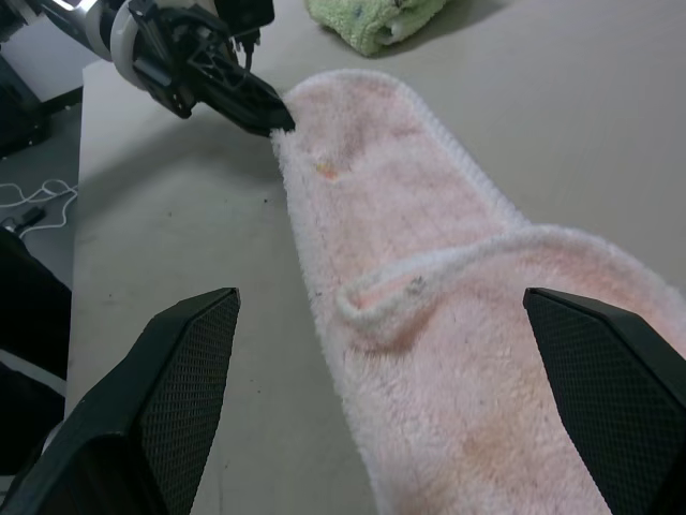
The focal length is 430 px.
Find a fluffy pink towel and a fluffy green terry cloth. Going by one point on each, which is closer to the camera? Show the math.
Fluffy pink towel: at (420, 260), depth ≈ 19.3 cm
Fluffy green terry cloth: at (370, 24), depth ≈ 34.5 cm
Compare the depths: 19.3 < 34.5
Closer to the camera: fluffy pink towel
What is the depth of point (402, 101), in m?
0.280
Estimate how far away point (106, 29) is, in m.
0.262
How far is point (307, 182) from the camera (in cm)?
24.7
